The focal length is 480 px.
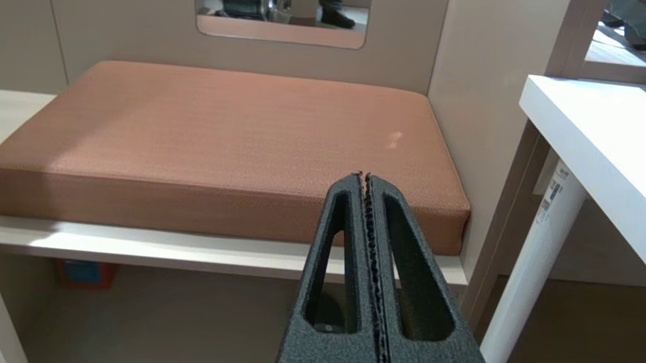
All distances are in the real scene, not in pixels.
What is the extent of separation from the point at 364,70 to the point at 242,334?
1.975 ft

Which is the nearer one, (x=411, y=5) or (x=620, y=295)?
(x=411, y=5)

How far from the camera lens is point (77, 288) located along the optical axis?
1.01 metres

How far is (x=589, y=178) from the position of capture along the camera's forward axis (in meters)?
0.38

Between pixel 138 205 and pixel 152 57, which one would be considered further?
pixel 152 57

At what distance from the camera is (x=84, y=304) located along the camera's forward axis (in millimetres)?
984

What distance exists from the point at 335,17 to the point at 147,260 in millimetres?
603

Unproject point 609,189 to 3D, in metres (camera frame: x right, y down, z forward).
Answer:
(0.209, 0.006, 0.354)

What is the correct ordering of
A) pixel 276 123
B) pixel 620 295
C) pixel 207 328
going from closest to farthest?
pixel 276 123
pixel 207 328
pixel 620 295

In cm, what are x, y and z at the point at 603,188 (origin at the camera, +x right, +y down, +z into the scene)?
(20.9, 0.6, 36.1)

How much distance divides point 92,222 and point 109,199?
5.2 centimetres

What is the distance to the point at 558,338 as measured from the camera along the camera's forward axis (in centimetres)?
112.0

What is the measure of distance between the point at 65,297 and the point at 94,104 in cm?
44.8

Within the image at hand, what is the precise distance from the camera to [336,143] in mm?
781

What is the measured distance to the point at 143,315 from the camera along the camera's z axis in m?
0.98

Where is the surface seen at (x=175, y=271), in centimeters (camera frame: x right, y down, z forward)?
(-33.8, 20.7, 107.7)

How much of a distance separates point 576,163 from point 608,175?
4.9 cm

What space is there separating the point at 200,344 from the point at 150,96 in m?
0.49

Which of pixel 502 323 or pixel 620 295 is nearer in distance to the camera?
pixel 502 323

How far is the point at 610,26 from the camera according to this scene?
625 mm

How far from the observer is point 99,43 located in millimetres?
1000

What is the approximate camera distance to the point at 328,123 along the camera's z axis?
0.84 metres

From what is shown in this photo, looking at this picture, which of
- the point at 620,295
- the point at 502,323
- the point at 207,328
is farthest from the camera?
the point at 620,295
